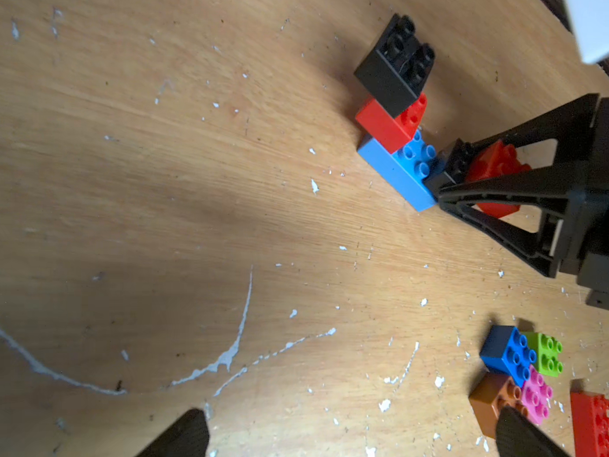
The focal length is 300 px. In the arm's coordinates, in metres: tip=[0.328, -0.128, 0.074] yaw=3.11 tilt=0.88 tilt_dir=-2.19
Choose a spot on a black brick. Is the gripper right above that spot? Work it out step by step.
Black brick: at (456, 162)
Where the gripper would land: (270, 387)
Error right in the image ≈ 0.104 m
Error up in the image ≈ 0.126 m
Image right, in the arm's axes = (cos(yaw), sin(yaw)) = (cos(3.11), sin(3.11)) = (-1.000, 0.032)
Image up, in the arm's axes = (-sin(yaw), cos(yaw)) = (-0.032, -1.000)
Move = error right × image right + error up × image up = 0.104 × (-1.000, 0.032) + 0.126 × (-0.032, -1.000) = (-0.108, -0.123) m
Target = tip + move = (0.328, -0.128) + (-0.108, -0.123) = (0.220, -0.251) m
Length of the move = √((-0.108)² + (-0.123)²) = 0.164 m
Lined up (within 0.02 m)? 0.164 ≥ 0.02, so no
